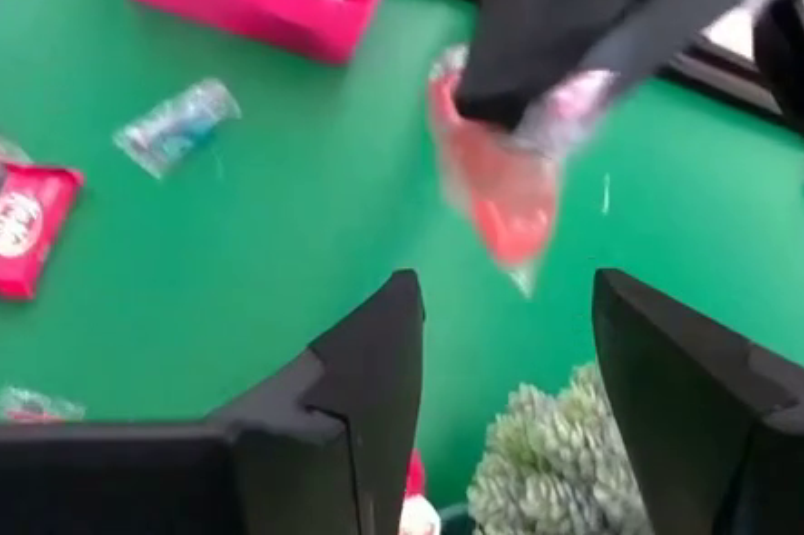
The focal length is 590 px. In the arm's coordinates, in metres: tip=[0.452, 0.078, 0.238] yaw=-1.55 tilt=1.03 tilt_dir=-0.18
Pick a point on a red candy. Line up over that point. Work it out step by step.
Red candy: pixel (0, 269)
Going straight down, the gripper lands at: (319, 513)
Error right in the picture ≈ -0.173 m
Error up in the picture ≈ 0.097 m
Picture right, in the arm's axes = (cos(yaw), sin(yaw)) = (cos(-1.55), sin(-1.55)) = (0.021, -1.000)
Picture up, in the arm's axes = (-sin(yaw), cos(yaw)) = (1.000, 0.021)
Move = error right × picture right + error up × picture up = -0.173 × (0.021, -1.000) + 0.097 × (1.000, 0.021) = (0.093, 0.175) m
Target = tip + move = (0.452, 0.078) + (0.093, 0.175) = (0.545, 0.253) m
Distance to move = √(0.093² + 0.175²) = 0.198 m
Lined up to begin with (within 0.02 m)? 0.198 ≥ 0.02, so no
